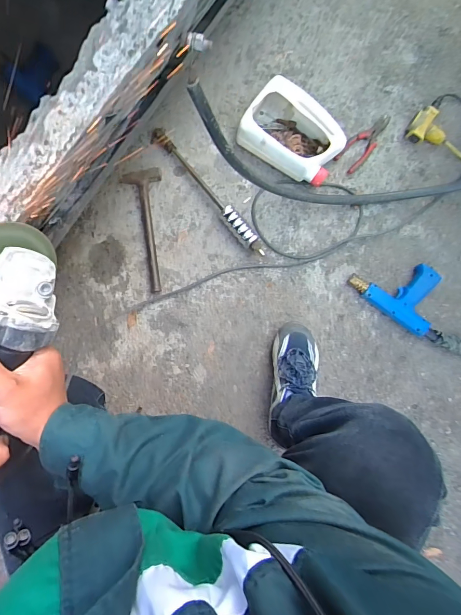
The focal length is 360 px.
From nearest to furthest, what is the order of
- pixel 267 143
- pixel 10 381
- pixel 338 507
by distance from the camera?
1. pixel 338 507
2. pixel 10 381
3. pixel 267 143

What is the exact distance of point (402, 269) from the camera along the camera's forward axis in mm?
859

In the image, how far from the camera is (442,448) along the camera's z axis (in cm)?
84.0

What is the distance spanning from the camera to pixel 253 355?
83.5cm

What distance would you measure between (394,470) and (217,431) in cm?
18.0

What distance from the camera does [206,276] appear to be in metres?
0.848

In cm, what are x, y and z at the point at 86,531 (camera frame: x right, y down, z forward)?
(-11.4, 17.6, 28.1)

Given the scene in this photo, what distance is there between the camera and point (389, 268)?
2.834ft

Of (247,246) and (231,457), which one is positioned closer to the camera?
(231,457)

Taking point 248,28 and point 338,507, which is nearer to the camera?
point 338,507

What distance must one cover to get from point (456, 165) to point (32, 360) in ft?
3.377

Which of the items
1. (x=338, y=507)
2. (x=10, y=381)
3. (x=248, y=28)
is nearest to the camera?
(x=338, y=507)

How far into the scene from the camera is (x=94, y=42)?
14.48 inches

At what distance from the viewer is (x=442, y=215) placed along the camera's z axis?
89.0 centimetres

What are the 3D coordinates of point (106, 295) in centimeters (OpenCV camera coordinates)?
(-29.2, -2.7, 83.9)

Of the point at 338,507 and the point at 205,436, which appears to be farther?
the point at 205,436

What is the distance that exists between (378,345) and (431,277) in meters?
0.204

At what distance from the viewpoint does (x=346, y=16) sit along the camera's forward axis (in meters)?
0.929

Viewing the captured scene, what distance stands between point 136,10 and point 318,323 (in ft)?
2.160

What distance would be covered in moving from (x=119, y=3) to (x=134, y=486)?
49.6 cm

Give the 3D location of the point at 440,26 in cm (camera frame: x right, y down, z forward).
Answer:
(55.2, -73.7, 93.8)

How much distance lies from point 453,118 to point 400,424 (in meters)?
0.933

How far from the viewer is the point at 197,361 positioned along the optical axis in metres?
0.828
